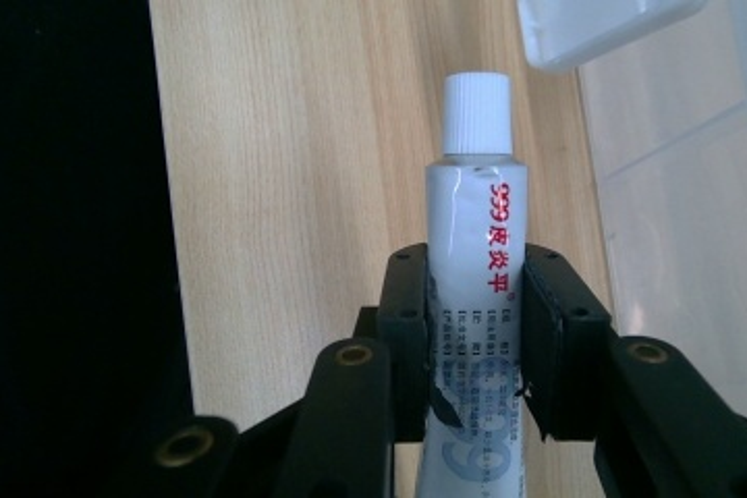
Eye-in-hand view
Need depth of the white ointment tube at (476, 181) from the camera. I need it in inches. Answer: The range from the camera to the white ointment tube at (476, 181) is 3.4 in.
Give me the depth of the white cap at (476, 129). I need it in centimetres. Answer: In this image, the depth of the white cap at (476, 129) is roughly 9.1 cm.
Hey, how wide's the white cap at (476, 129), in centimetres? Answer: The true width of the white cap at (476, 129) is 1.3 cm.
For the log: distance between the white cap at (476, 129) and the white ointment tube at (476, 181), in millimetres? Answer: The distance of the white cap at (476, 129) from the white ointment tube at (476, 181) is about 12 mm.
